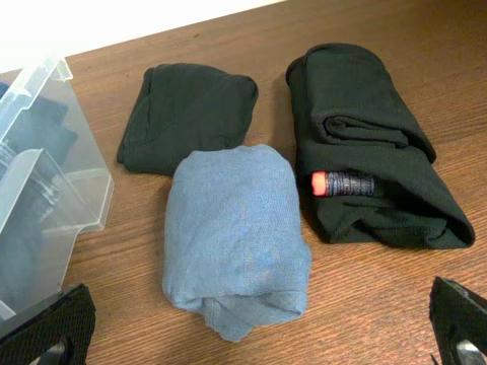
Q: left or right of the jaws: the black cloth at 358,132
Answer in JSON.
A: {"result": "right"}
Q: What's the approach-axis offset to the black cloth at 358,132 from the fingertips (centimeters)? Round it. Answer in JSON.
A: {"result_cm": 18}
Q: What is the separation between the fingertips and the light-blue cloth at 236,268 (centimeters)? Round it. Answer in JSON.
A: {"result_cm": 9}
